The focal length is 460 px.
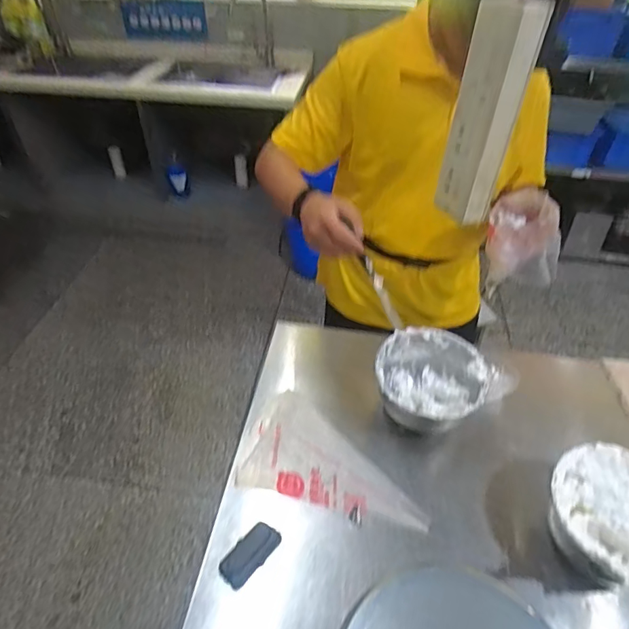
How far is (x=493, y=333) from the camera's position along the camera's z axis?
2033 mm

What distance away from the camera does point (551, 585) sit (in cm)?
72.0

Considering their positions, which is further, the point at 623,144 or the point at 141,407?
the point at 623,144

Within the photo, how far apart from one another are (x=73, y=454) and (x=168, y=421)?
33.1cm

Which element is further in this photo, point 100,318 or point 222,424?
point 100,318

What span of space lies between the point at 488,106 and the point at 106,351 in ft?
6.18

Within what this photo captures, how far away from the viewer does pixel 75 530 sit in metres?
1.44

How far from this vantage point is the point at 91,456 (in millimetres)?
1621

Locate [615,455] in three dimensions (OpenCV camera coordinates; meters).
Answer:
(0.479, 0.224, 0.726)

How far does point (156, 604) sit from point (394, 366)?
39.95 inches

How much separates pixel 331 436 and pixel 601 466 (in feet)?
1.48

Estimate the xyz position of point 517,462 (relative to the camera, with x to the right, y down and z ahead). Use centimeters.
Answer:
(38.5, 28.1, 86.4)

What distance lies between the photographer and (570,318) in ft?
6.97

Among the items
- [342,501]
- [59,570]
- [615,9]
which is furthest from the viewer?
[615,9]

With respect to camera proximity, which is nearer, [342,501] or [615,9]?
[342,501]

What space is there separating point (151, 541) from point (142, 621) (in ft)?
0.69

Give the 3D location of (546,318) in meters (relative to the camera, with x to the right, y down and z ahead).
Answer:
(1.084, 0.021, 2.135)

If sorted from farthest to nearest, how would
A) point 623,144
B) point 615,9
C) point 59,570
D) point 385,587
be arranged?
point 623,144, point 615,9, point 59,570, point 385,587

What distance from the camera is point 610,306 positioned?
2149 millimetres

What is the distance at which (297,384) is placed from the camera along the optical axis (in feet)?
3.23

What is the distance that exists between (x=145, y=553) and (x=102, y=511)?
0.21m

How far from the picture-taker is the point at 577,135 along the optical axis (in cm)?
199.7

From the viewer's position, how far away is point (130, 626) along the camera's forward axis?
4.160ft
